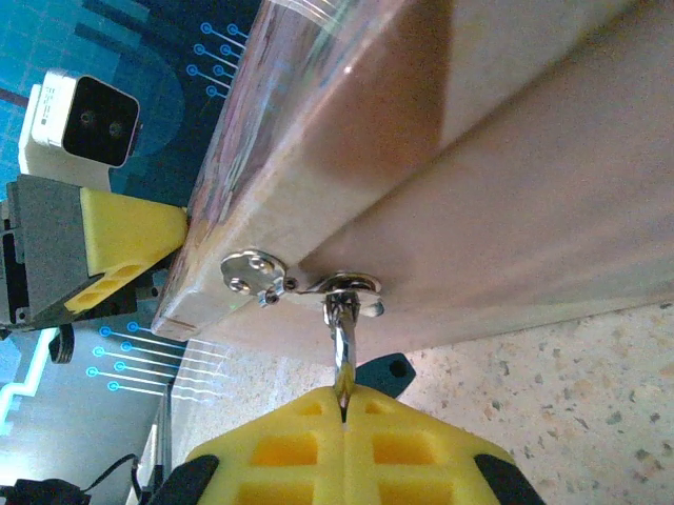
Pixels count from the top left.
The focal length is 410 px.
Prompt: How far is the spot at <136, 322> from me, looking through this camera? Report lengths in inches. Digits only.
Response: 28.2

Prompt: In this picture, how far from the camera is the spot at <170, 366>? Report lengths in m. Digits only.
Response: 0.748

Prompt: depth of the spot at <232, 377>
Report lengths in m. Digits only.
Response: 0.373

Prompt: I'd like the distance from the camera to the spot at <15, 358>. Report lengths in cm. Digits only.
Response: 65.3

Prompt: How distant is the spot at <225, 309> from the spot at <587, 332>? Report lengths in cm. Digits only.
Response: 9.6

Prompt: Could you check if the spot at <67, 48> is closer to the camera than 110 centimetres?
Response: yes

